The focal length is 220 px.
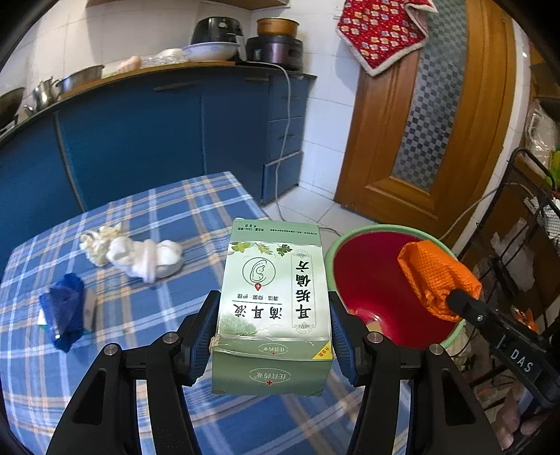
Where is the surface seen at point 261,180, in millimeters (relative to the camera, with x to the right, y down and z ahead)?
(-73, -319, 1131)

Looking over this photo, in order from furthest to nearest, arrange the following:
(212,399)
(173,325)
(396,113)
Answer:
1. (396,113)
2. (173,325)
3. (212,399)

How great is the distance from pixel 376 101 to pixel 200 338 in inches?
47.60

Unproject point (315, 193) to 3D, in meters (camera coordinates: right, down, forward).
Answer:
(0.278, -0.323, 1.465)

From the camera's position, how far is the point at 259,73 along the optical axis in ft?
2.326

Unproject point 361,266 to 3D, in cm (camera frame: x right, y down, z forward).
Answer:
(16.9, 5.3, 40.0)

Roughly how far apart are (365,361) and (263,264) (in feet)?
0.234

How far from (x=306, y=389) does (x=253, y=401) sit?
0.081 metres

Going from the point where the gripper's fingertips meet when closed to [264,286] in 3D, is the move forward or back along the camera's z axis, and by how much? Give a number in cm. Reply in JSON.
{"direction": "back", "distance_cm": 2.2}

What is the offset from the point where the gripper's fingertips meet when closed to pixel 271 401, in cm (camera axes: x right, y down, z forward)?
(-0.3, 9.3, 0.5)

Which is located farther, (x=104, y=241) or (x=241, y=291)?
(x=104, y=241)

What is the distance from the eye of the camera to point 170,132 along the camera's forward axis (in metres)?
0.564

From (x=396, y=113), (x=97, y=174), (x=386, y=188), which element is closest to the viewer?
(x=97, y=174)

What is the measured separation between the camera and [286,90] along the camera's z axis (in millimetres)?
908

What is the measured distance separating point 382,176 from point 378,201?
159 mm

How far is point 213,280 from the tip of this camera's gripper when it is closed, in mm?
114

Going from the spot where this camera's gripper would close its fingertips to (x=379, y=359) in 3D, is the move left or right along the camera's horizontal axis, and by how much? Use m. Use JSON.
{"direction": "right", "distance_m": 0.038}

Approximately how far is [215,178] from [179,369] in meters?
0.379

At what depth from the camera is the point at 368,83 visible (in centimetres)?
81.4

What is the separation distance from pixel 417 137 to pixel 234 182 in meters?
1.034

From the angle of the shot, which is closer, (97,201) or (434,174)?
(97,201)

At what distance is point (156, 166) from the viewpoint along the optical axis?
586 mm

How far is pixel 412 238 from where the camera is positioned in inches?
13.45

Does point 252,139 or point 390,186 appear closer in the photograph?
point 252,139

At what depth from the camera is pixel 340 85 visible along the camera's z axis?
0.957 m

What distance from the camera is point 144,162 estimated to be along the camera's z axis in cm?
54.0

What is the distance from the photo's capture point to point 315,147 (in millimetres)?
1283
